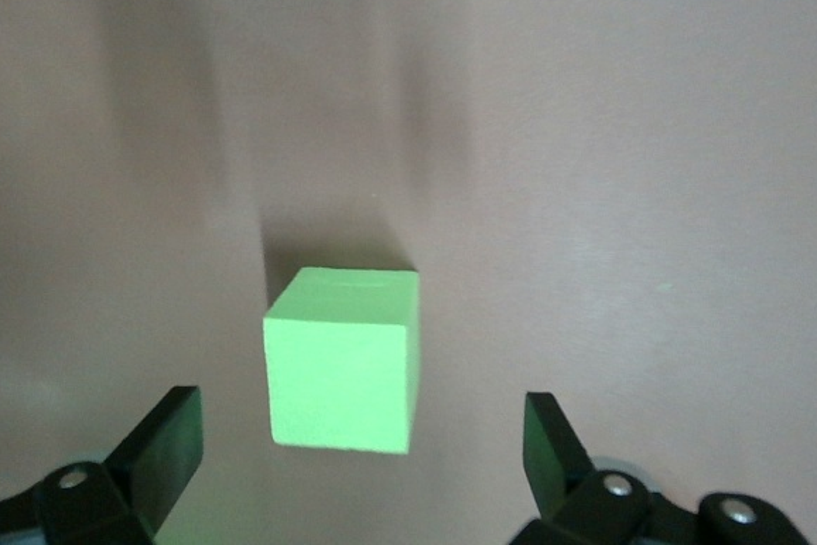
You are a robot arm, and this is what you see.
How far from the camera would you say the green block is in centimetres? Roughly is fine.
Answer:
21
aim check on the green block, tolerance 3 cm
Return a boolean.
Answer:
True
